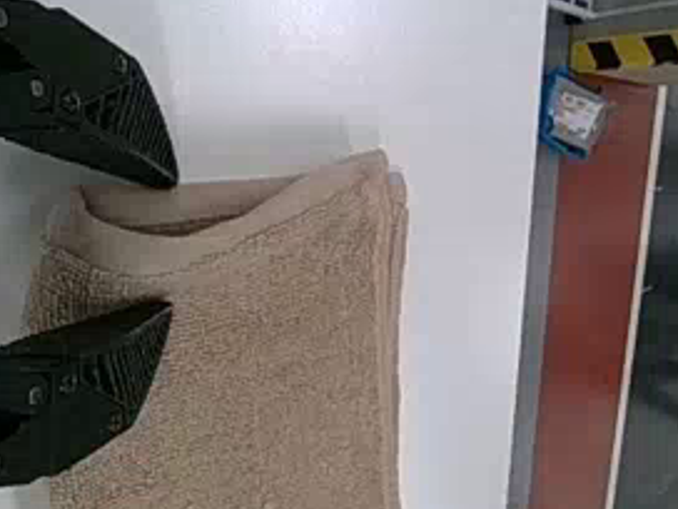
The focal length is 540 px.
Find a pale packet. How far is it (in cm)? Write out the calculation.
Position in the image: (577, 116)
Opposite edges: (568, 143), (584, 95)
Span in the image = √((584 − 568)² + (143 − 95)²) = 51 px
True span ≈ 15.9 cm
Distance from the camera = focal length × true span ÷ span in the image = 540 × 15.9 ÷ 51 = 168.4 cm
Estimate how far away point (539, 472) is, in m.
2.290
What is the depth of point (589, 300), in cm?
235.1
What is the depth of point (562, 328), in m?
2.210
